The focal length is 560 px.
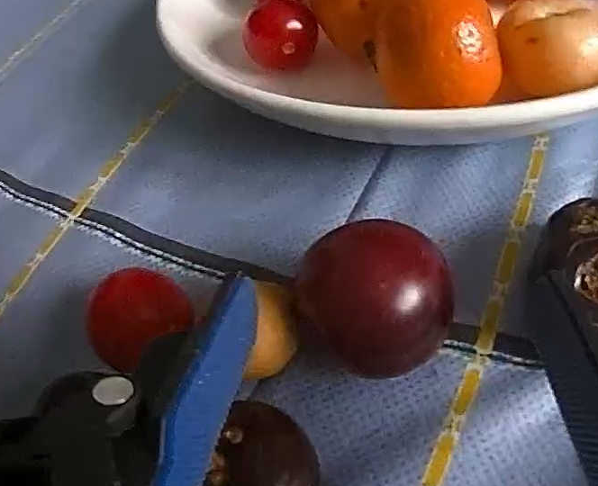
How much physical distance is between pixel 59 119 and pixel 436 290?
20.9 centimetres

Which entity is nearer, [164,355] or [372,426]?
[164,355]

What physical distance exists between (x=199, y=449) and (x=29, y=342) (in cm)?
11.9

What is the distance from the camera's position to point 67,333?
0.577ft

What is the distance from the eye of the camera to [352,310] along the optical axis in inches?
4.95

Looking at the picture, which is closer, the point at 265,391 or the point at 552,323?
the point at 552,323

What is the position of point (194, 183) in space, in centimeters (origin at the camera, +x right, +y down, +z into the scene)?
(-4.0, -2.1, 20.5)

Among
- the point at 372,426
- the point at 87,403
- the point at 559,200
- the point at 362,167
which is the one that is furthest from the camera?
the point at 362,167

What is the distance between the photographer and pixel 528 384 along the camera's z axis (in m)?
0.132

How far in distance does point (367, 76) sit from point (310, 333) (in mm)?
105

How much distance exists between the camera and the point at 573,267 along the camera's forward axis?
126 mm

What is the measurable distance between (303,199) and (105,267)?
75 millimetres

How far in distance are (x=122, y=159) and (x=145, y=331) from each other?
104mm

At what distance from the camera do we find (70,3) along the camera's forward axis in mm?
341

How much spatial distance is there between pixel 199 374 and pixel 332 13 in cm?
14.8

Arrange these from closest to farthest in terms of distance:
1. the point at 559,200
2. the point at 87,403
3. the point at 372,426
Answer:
the point at 87,403 < the point at 372,426 < the point at 559,200

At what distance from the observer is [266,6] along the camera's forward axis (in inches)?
7.93

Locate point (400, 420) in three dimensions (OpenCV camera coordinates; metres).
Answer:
(0.024, 0.047, 0.137)

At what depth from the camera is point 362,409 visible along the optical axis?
0.141m

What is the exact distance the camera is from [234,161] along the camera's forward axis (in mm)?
207

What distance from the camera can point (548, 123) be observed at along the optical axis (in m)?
0.147

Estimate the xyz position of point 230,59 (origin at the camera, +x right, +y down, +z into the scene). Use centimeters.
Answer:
(-3.0, -7.5, 22.1)

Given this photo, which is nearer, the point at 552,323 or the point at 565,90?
the point at 552,323
